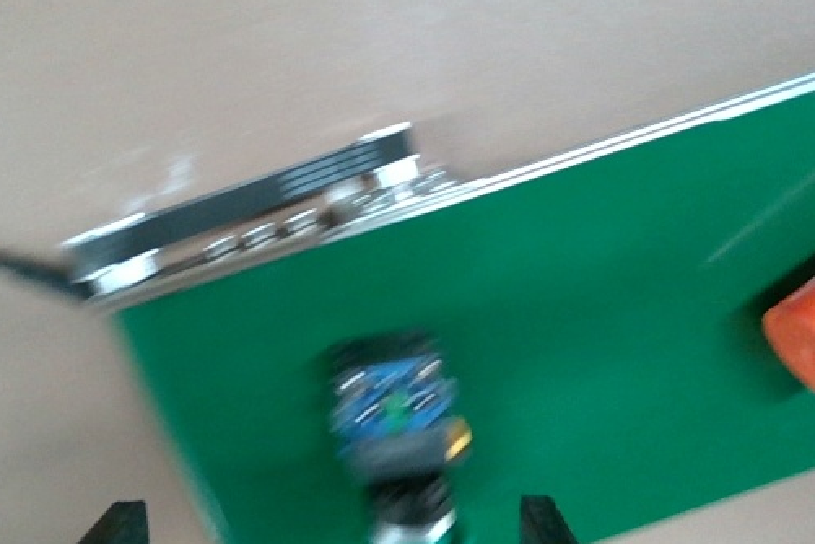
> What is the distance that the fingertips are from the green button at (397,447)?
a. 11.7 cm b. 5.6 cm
b.
